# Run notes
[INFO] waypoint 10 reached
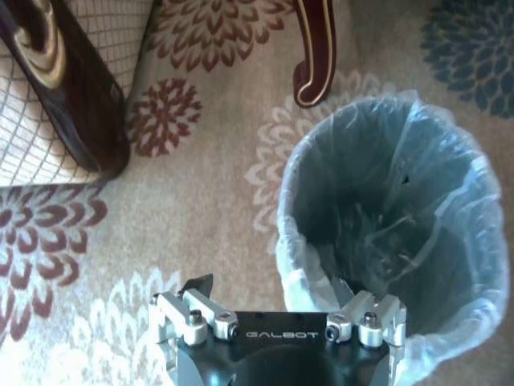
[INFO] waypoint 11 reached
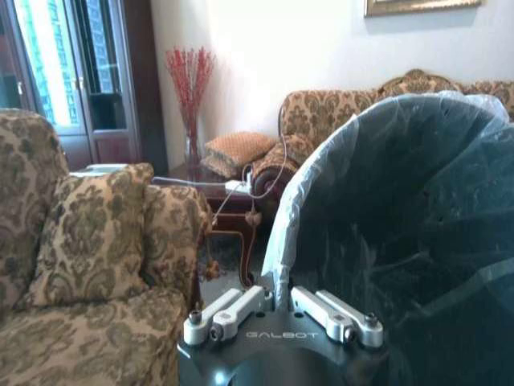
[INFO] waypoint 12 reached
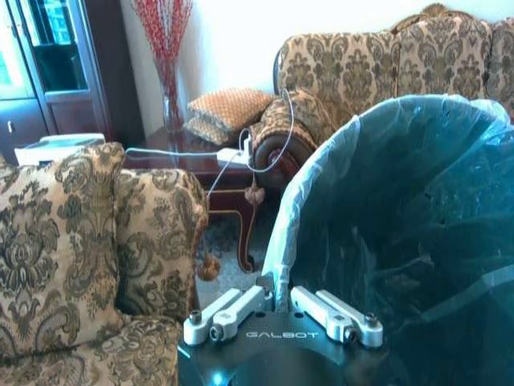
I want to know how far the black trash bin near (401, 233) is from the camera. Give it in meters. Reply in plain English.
0.299 metres from the camera.
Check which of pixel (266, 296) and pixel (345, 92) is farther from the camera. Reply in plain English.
Probably pixel (345, 92).
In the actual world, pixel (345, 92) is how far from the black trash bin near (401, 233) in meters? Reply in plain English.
1.480 metres
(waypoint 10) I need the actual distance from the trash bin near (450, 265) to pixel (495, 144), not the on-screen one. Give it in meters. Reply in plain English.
I'd say 0.372 metres.
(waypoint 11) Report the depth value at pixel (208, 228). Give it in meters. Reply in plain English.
1.246 metres from the camera.
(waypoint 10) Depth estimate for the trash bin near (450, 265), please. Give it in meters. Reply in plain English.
The trash bin near (450, 265) sits about 0.339 metres away.
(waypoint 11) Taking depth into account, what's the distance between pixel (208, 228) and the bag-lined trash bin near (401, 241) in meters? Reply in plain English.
They're about 1.044 metres apart.
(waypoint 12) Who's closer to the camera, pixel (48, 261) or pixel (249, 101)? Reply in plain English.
Pixel (48, 261) is the nearer one.
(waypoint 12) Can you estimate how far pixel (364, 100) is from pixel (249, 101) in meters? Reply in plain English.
Estimated: 0.713 metres.
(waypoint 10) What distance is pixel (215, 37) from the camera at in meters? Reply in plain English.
I'd estimate 0.828 metres.
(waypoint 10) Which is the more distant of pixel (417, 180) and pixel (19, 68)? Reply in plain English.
I think pixel (19, 68).
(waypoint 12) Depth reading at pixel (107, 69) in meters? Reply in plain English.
Maybe 1.741 metres.
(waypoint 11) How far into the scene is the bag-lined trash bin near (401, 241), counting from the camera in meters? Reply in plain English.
About 0.290 metres.
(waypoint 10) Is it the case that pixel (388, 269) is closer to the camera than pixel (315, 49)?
yes
